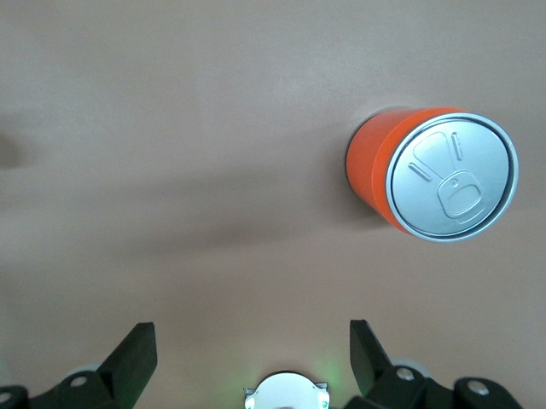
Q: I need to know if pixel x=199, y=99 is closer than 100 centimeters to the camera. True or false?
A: true
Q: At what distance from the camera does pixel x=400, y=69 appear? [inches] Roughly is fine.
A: 22
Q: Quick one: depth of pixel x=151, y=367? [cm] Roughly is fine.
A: 16
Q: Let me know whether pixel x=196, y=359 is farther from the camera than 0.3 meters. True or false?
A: true
